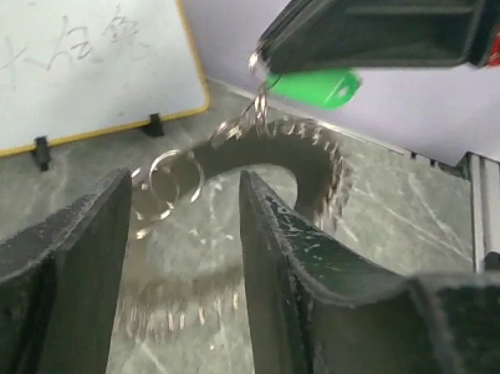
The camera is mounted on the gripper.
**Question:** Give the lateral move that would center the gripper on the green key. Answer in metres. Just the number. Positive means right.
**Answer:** +0.052

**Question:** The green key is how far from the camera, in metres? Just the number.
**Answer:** 0.214

